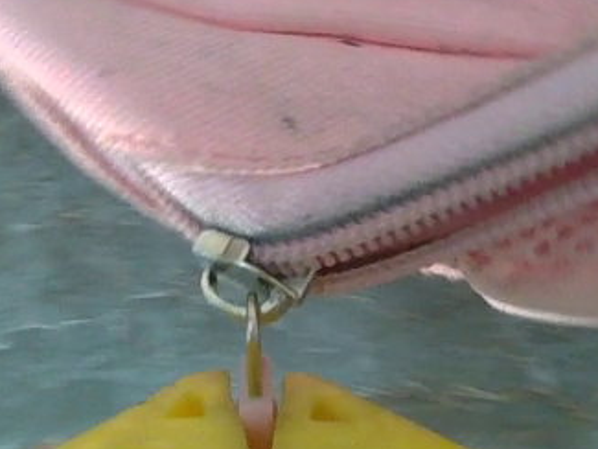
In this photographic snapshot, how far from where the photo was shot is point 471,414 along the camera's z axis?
14.8 centimetres

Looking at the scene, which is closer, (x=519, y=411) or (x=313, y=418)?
(x=313, y=418)

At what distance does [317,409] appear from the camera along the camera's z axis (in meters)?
0.085

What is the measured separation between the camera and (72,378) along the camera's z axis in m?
0.176

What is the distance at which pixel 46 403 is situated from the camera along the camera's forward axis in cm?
17.7

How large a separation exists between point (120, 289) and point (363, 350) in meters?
0.061

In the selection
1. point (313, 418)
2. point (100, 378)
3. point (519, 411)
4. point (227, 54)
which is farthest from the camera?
point (100, 378)

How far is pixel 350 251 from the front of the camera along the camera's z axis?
3.87 inches

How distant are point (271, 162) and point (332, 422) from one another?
34mm

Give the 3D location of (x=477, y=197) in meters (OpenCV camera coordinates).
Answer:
(0.023, -0.004, 0.096)

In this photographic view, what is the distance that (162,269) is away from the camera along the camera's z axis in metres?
0.174

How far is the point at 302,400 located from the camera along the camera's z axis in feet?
0.281

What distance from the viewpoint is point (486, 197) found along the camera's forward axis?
0.096 metres

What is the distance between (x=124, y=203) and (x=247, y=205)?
9.1 centimetres

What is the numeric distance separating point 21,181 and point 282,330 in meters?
0.084

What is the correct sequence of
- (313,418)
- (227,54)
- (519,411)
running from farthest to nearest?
(519,411) → (227,54) → (313,418)

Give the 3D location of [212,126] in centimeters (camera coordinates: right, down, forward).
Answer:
(-1.2, -1.4, 9.9)

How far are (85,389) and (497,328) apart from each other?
0.096m

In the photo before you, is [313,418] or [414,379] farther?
[414,379]

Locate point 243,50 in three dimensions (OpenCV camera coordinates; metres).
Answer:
(-0.008, -0.026, 0.104)

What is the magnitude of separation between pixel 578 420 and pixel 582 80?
2.98 inches

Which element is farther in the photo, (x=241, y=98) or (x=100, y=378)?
(x=100, y=378)

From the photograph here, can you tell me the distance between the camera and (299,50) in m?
0.104
